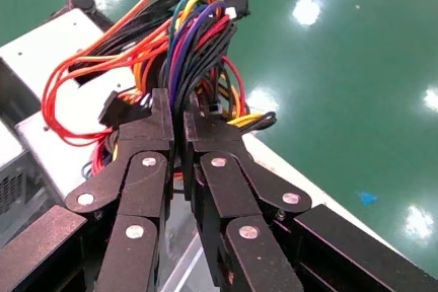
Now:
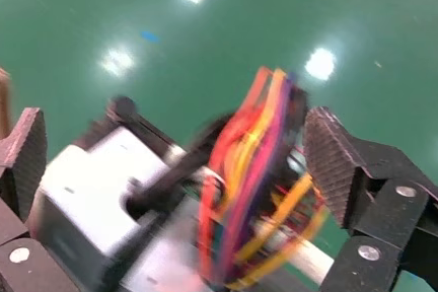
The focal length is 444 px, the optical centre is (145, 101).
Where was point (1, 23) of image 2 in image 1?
out of view
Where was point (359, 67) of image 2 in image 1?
[341, 10]
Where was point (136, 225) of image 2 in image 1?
[78, 89]
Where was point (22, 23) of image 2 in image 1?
out of view
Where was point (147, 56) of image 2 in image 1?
out of view
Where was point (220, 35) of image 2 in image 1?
out of view
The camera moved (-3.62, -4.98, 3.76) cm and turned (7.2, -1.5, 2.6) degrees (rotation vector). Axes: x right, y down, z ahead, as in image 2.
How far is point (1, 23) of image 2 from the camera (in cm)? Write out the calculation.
Same point in image 1: out of view, so can't triangulate
Estimated depth: about 172.3 cm
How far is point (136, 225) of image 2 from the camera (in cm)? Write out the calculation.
Same point in image 1: (78, 89)
Lens distortion: small
Corrected for the turn = (78, 89) rotated by (-7.2, 1.5, -2.6) degrees = (90, 148)
Shift in y = 148 - 225 = -77 px
Pixels from centre = 148 - 101 = 47 px
Depth = (focal length * move down - pixels from centre * move ahead) / shift = (444 * (-4.98) - 47 * 3.76) / (-77) = (-2211.12 - 176.72) / (-77) = -2387.84 / (-77) = 31.0 cm
